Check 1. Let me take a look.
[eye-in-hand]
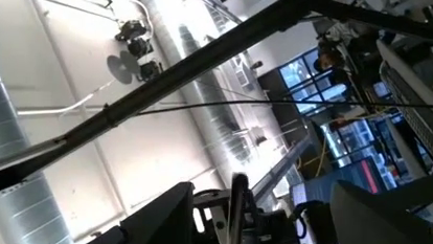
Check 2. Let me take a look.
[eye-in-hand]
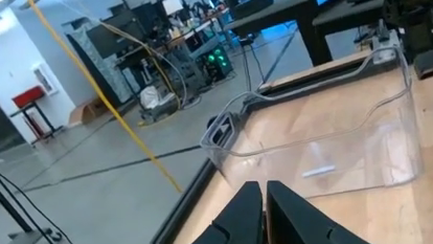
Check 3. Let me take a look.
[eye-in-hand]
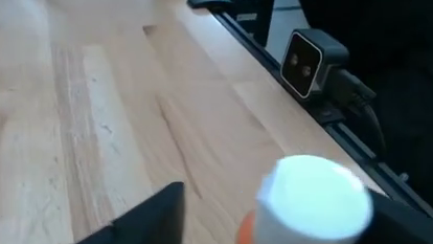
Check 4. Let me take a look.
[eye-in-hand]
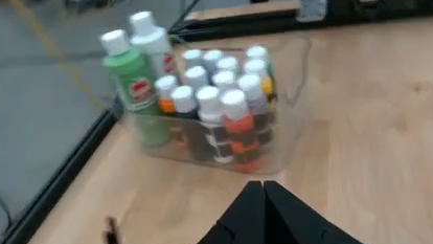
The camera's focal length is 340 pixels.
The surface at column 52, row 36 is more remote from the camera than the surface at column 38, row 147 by one hundred sixty-three centimetres.
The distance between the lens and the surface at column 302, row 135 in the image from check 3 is twenty-five centimetres.
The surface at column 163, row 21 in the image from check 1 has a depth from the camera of four hundred thirty centimetres.
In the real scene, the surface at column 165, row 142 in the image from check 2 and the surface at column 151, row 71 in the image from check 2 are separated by one hundred forty-three centimetres, point to point.
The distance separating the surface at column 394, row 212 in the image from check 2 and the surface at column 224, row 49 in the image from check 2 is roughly four hundred seventy-four centimetres.
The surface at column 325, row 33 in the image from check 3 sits twenty-seven centimetres from the camera.
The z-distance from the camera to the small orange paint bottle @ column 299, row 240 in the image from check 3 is seven centimetres.
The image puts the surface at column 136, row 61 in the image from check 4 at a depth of forty-three centimetres.
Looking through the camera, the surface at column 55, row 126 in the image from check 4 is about two hundred twenty-four centimetres away.
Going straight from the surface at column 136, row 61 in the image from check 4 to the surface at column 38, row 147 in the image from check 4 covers one hundred ninety-five centimetres.
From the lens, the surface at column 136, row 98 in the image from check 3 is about twenty-eight centimetres away.
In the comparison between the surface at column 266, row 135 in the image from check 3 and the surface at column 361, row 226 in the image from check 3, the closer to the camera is the surface at column 361, row 226 in the image from check 3.
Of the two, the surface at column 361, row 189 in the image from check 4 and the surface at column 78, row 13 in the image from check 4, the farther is the surface at column 78, row 13 in the image from check 4.
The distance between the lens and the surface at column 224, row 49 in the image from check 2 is four hundred ninety-three centimetres.
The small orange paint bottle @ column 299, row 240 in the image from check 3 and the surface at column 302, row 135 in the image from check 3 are nineteen centimetres apart.
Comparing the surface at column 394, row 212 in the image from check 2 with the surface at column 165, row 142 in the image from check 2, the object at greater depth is the surface at column 165, row 142 in the image from check 2.
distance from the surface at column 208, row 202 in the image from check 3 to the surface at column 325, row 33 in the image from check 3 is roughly sixteen centimetres
